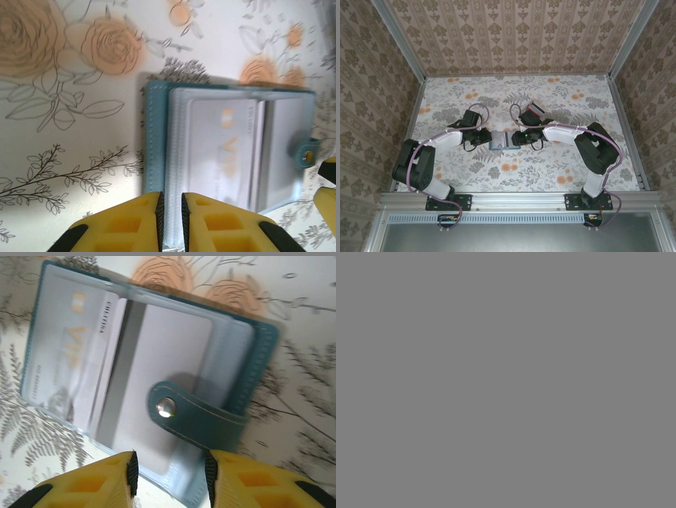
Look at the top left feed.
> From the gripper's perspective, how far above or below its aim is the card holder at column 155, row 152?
up by 0.009 meters
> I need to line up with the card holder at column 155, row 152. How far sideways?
left by 0.009 meters
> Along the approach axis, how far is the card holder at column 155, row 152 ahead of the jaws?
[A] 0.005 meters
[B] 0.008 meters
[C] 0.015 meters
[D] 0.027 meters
D
